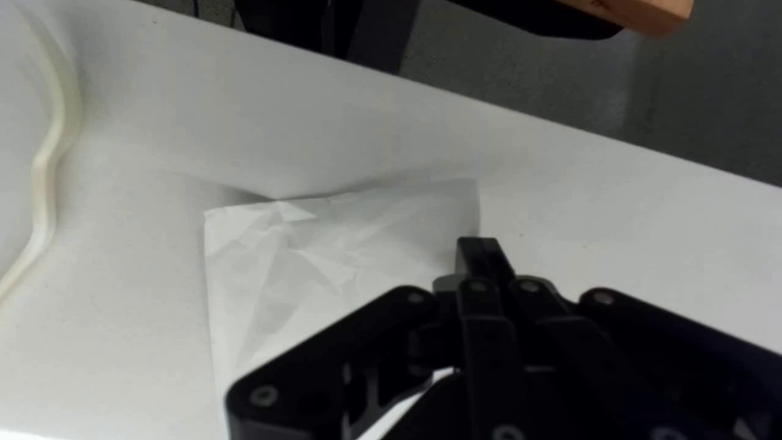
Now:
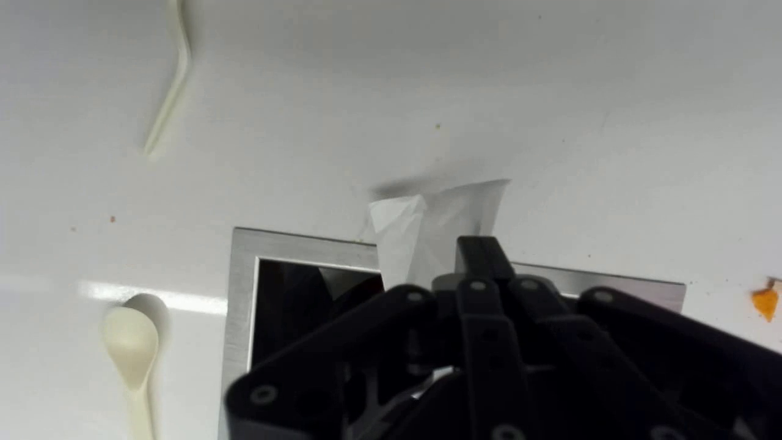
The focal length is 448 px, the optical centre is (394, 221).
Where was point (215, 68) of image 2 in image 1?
[87, 244]
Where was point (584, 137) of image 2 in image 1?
hidden
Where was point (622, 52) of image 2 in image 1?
[612, 283]
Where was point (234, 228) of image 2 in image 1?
out of view
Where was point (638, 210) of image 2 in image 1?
out of view
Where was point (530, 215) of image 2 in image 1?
out of view
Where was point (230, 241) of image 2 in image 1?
out of view
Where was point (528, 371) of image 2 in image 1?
on the gripper
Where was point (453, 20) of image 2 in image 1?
[420, 222]
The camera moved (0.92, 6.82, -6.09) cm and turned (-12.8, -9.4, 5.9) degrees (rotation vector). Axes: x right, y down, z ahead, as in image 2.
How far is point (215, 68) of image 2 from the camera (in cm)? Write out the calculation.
In image 1: (87, 244)
Lens distortion: small
Without the rotation = (87, 244) rotated by (12.8, 9.4, -5.9) degrees = (182, 171)
Parallax in y = 171 - 68 = 103 px
Pixels from centre = 171 - 221 = -50 px
Depth = (focal length * move down - pixels from centre * move ahead) / parallax = (448 * 6.82 - (-50) * (-6.09)) / 103 = (3055.36 - 304.5) / 103 = 2750.86 / 103 = 26.7 cm
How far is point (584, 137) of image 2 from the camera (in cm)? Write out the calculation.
In image 1: hidden, so can't triangulate
Depth by eye ~ 27.0 cm
